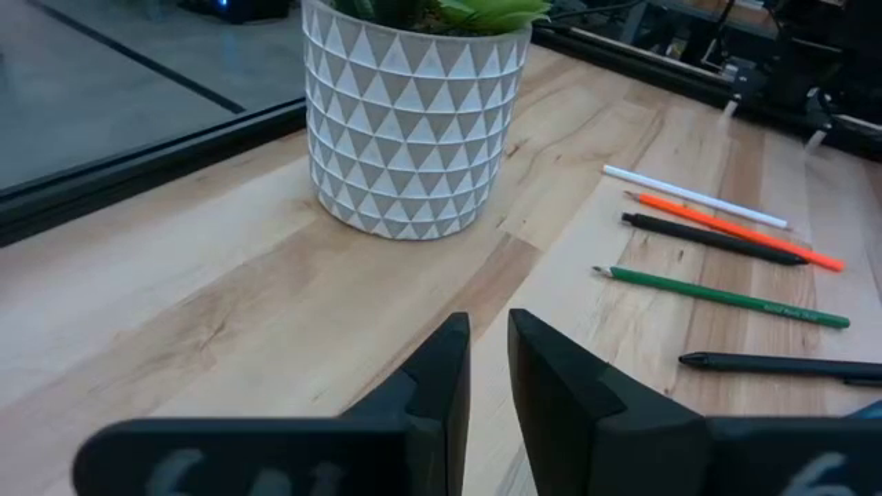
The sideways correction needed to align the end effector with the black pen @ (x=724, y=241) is 0.205 m to the right.
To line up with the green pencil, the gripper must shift right.
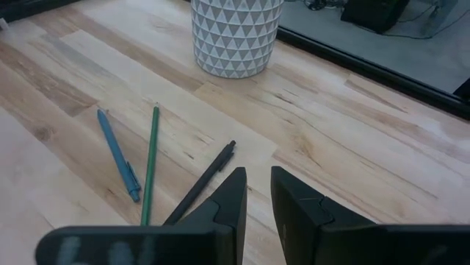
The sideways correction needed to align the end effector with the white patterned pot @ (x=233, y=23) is 0.014 m to the left.
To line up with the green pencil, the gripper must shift left.
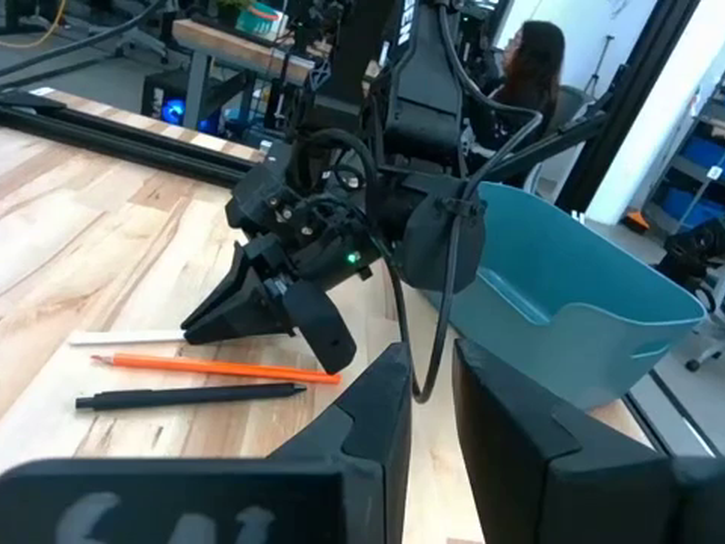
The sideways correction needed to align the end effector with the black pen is 0.165 m to the left.
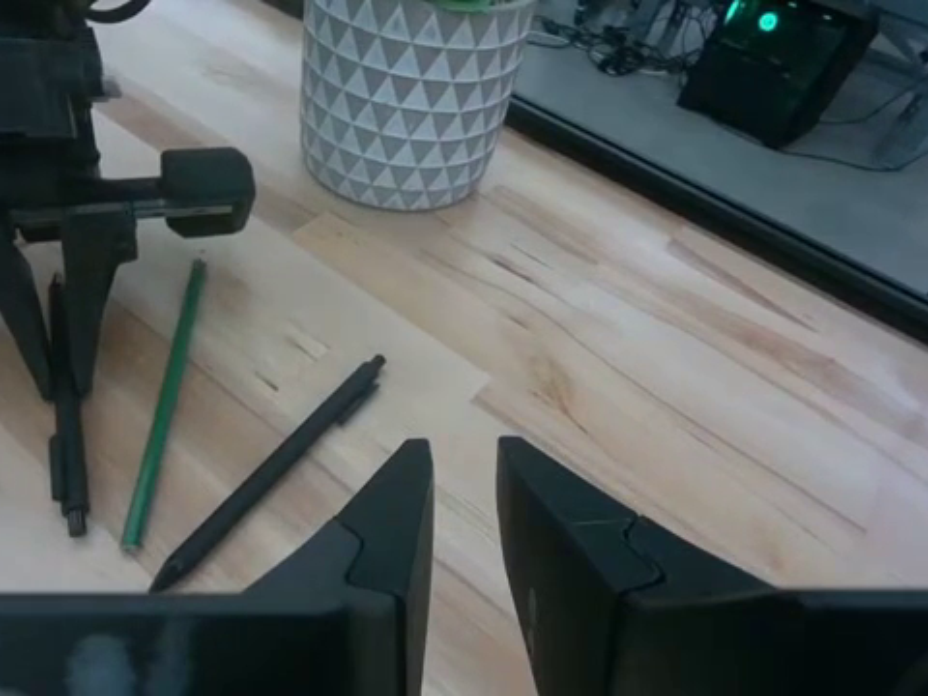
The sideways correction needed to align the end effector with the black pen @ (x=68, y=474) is 0.144 m to the left.
